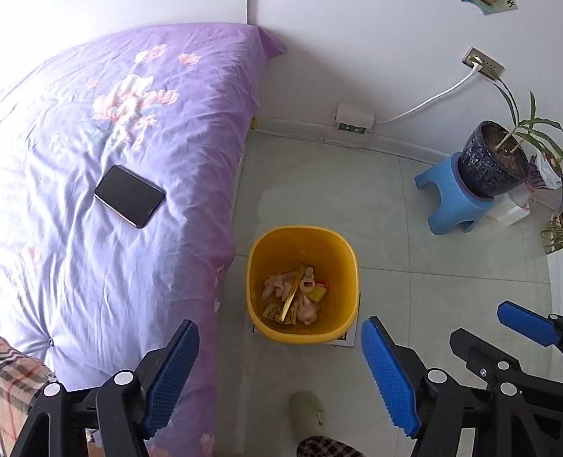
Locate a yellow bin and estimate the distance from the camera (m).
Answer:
[303,245], 0.602 m

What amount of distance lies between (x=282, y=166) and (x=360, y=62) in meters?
0.495

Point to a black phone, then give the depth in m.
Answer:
(129, 195), 0.422 m

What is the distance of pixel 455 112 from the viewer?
2.679 feet

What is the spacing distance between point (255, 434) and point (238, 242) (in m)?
0.646

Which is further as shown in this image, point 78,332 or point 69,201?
point 69,201

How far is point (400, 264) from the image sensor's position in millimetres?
915

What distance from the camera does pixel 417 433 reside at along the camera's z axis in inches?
2.21

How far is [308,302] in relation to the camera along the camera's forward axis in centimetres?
64.6

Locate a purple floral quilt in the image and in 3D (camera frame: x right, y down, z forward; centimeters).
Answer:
(84, 161), at (-42.2, -15.5, 45.8)

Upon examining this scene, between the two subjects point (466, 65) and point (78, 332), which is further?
point (466, 65)

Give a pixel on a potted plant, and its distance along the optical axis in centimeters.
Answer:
(493, 157), 61.2 centimeters

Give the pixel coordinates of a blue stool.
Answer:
(449, 197)

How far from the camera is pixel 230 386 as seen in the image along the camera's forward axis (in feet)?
2.384

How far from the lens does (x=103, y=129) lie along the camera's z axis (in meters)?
0.489

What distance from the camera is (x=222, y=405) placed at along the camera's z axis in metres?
0.700

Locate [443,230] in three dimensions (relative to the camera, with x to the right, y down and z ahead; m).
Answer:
(0.646, -0.003, 0.945)

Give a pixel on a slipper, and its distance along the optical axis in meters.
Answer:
(304, 408), 0.677 meters

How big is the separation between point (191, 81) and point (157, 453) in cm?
71.0

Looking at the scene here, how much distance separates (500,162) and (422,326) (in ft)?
2.048

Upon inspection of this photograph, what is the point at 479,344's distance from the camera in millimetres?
114

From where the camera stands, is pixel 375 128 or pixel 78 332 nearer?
pixel 78 332

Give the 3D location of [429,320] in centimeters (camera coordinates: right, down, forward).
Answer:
(54.3, 32.3, 83.9)
